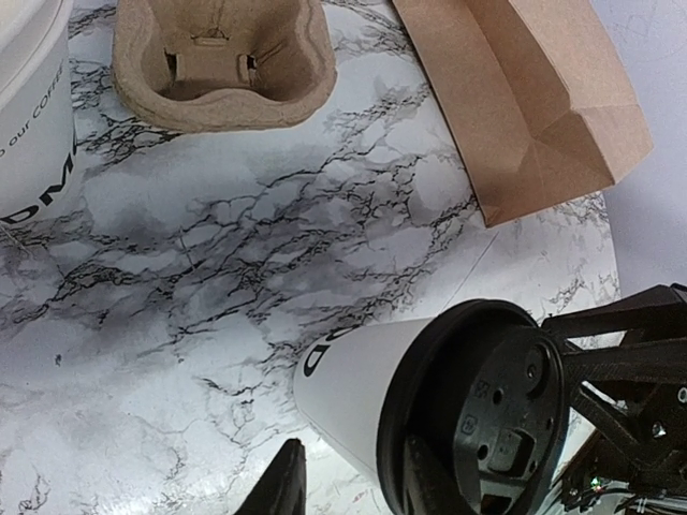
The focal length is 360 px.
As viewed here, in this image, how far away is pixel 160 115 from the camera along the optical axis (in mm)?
121

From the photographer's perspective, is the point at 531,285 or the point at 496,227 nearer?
the point at 496,227

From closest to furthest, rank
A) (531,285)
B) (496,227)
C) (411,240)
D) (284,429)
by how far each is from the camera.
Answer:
(284,429)
(411,240)
(496,227)
(531,285)

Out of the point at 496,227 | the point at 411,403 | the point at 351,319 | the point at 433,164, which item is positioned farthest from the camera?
the point at 496,227

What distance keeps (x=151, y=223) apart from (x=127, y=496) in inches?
5.55

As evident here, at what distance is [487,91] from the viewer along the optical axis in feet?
0.834

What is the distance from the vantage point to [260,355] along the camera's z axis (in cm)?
18.3

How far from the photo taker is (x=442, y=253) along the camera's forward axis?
0.849ft

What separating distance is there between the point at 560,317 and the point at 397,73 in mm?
217

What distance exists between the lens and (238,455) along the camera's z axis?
0.168 metres

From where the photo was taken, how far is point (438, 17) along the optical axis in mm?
252

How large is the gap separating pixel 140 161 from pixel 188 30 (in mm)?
80

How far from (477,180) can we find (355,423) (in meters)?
0.227

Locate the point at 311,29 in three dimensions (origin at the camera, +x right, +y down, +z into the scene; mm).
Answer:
(-20, -119, 157)

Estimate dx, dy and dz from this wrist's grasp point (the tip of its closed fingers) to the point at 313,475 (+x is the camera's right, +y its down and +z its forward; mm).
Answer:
(-22, 71, 95)

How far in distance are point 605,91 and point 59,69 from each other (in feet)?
1.169

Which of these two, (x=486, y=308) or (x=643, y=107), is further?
(x=643, y=107)

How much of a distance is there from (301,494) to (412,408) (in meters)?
0.041

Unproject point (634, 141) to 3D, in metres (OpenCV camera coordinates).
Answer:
(0.271, -0.117, 0.258)

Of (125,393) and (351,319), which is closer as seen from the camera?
(125,393)

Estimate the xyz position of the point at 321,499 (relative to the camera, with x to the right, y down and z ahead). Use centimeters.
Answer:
(-1.7, 14.2, 18.8)

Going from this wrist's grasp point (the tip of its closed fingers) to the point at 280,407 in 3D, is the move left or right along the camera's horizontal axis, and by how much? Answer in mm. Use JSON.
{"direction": "left", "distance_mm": 39}

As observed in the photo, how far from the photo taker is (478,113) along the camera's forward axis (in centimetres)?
26.3

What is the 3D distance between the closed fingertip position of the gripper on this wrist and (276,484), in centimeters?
3.0

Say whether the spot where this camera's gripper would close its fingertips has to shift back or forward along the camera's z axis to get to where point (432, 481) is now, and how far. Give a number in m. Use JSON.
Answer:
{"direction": "back", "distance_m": 0.024}

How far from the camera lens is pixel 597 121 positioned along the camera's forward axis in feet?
0.656

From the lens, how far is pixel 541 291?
328 mm
